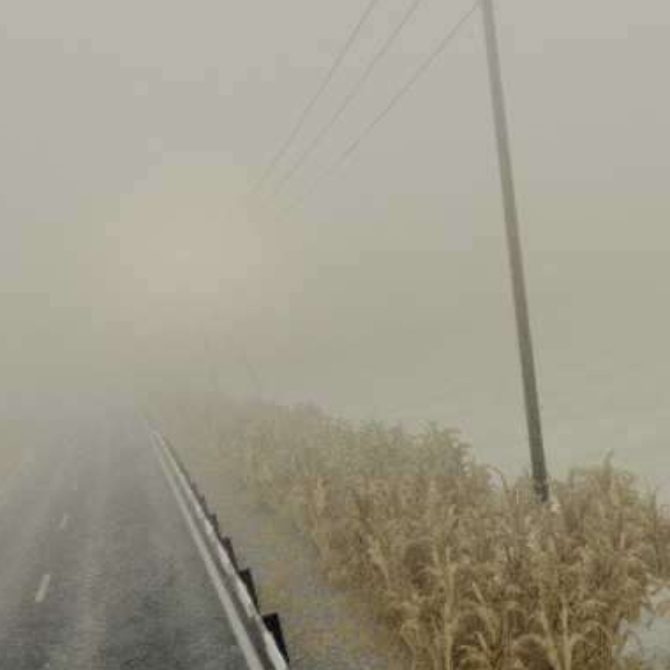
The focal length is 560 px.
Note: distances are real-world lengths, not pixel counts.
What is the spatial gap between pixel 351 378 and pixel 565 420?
29.6 meters

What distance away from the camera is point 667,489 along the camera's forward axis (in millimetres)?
12801

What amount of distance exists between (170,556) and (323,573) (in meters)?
4.63

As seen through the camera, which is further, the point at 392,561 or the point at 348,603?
the point at 348,603

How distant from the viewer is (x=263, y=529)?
571 inches

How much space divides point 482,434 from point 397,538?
1302cm

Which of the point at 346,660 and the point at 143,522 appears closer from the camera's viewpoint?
the point at 346,660

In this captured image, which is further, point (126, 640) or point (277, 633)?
point (126, 640)

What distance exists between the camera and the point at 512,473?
16324 mm

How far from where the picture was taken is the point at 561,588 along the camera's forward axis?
7024 mm

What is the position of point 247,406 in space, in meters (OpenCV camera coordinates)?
(-4.73, 4.06, 31.09)

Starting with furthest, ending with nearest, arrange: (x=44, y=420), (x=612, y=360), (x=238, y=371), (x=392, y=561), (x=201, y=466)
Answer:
(x=238, y=371), (x=44, y=420), (x=612, y=360), (x=201, y=466), (x=392, y=561)

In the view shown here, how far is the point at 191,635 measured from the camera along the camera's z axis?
32.0ft

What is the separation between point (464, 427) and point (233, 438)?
9.55 metres

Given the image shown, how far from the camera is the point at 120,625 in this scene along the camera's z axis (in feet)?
35.0

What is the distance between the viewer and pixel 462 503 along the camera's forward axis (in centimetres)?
1156

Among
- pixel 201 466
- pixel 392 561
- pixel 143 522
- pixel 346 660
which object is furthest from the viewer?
pixel 201 466

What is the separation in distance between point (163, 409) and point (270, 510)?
29.0m

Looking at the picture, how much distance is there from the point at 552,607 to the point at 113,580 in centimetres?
1057

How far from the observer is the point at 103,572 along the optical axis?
13.6m

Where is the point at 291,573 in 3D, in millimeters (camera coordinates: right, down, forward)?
(-887, 5059, 11640)
